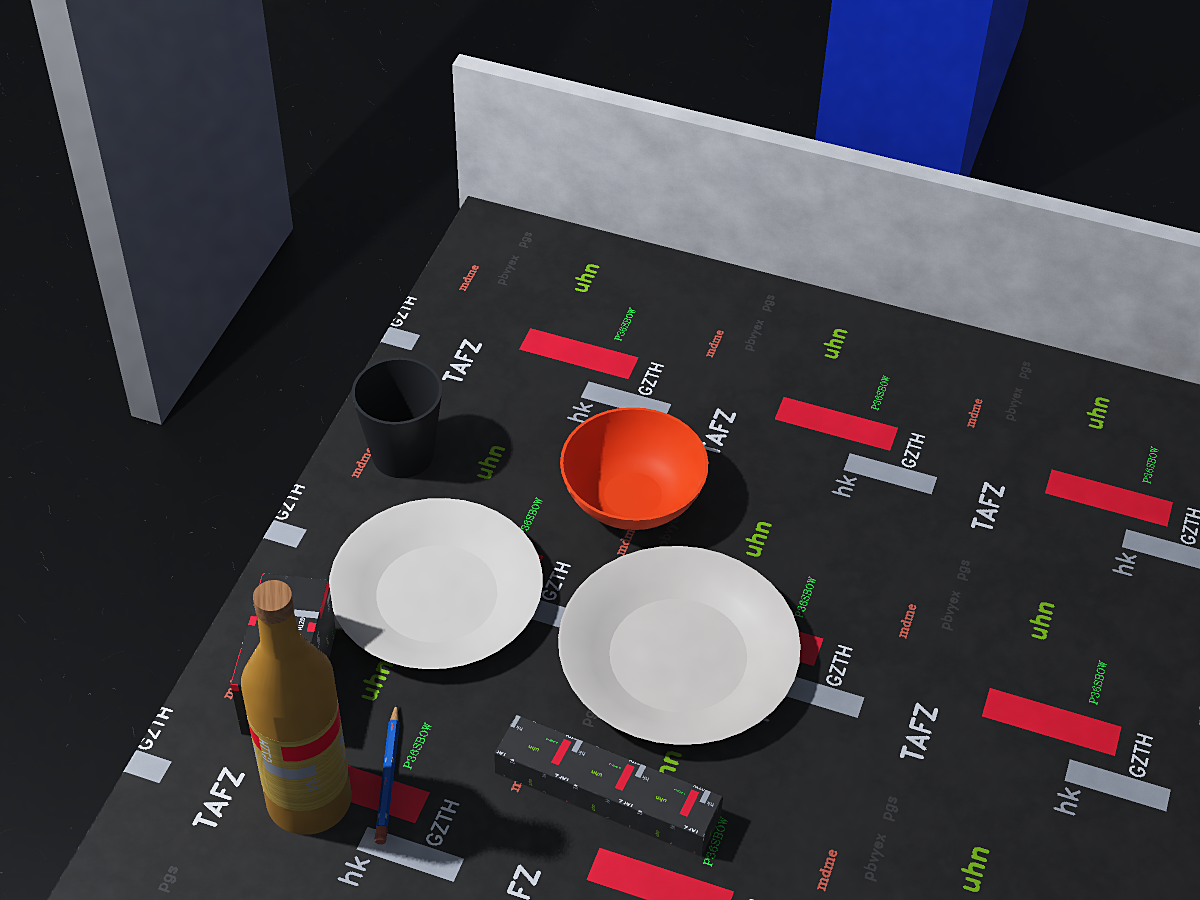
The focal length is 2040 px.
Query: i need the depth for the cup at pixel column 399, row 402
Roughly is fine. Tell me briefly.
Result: Estimated at 2.1m.
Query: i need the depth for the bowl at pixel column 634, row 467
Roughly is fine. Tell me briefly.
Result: Estimated at 2.1m.
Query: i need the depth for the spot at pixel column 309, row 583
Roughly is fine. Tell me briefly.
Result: Estimated at 1.9m.
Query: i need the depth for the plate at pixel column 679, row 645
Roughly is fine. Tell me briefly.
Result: Estimated at 1.9m.
